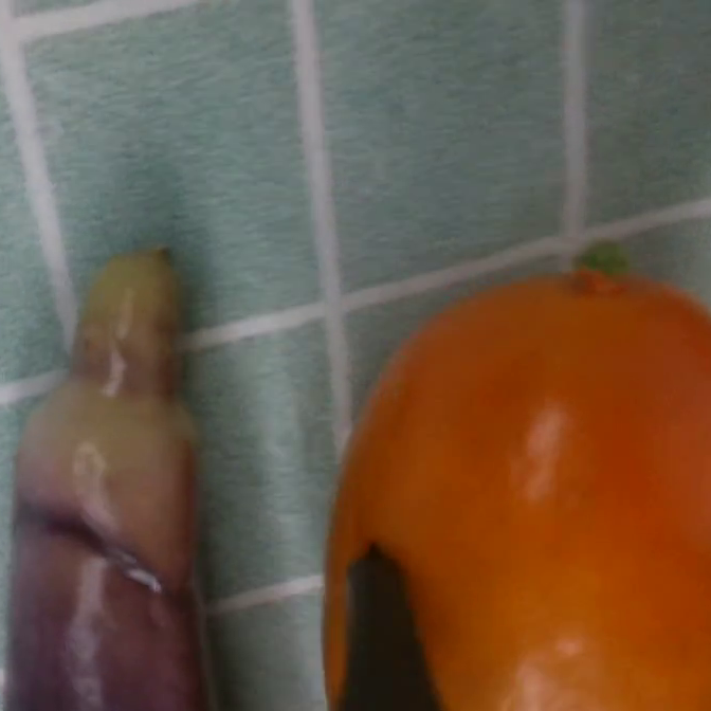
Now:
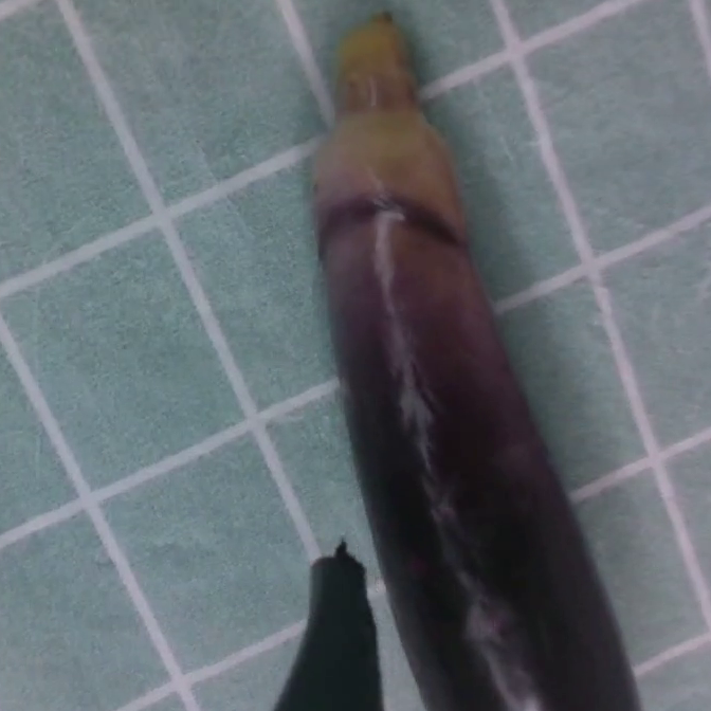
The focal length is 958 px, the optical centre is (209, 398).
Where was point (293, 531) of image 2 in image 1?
out of view
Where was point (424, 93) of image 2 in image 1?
[202, 340]
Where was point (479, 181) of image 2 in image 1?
[253, 455]
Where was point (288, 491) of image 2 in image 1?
out of view
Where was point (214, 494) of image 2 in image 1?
out of view
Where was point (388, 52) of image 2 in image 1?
[150, 309]
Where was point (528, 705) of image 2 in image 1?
out of view
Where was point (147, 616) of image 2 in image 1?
out of view
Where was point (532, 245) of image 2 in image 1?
[304, 538]
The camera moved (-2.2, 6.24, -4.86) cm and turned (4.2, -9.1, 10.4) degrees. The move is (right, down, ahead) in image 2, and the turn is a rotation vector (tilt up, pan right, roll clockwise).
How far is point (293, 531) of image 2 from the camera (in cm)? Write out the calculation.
Match in image 1: out of view, so can't triangulate
Estimated depth ≈ 20.9 cm
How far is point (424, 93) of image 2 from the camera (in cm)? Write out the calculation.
Match in image 1: (202, 340)
Lens distortion: small
With the camera's turn undone = (202, 340) rotated by (-4.2, 9.1, -10.4) degrees = (350, 398)
Parallax in y = 398 - 93 = 305 px
Pixels from centre = 398 - 398 = 0 px
Depth = (focal length * move down - pixels from centre * move ahead) / parallax = (958 * 6.24 - 0 * (-4.86)) / 305 = (5977.92 - 0) / 305 = 5977.92 / 305 = 19.6 cm
